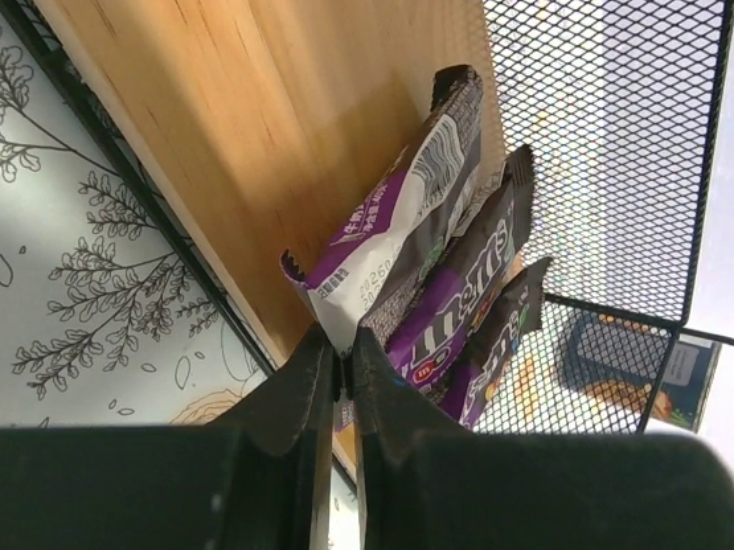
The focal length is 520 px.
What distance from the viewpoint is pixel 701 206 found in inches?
8.63

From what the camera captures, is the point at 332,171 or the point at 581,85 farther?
the point at 581,85

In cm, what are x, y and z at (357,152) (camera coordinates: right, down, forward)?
(-0.3, -3.9, 16.5)

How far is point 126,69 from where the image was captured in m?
0.103

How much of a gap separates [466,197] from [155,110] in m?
0.120

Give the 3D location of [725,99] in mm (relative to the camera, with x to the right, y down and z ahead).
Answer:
(244, -120, 359)

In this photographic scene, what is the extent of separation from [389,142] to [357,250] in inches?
2.41

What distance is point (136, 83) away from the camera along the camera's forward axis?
0.105m

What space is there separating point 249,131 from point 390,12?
0.067 m

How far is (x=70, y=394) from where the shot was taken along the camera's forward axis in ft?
0.405

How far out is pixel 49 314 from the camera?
0.115 m

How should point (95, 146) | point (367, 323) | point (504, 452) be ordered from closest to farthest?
point (504, 452) → point (95, 146) → point (367, 323)

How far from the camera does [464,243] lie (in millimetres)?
196

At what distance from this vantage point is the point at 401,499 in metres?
0.048

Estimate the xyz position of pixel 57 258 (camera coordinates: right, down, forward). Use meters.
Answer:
(-0.070, -0.004, 0.115)

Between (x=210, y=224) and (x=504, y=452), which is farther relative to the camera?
(x=210, y=224)

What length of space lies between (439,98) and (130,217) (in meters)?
0.113

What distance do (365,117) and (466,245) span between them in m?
0.062

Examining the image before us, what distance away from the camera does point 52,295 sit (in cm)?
11.5

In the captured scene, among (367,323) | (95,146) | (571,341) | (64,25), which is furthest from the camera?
(571,341)

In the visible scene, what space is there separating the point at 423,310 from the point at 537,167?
0.186m

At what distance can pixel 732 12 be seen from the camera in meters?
0.168

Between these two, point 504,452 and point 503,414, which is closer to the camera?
point 504,452
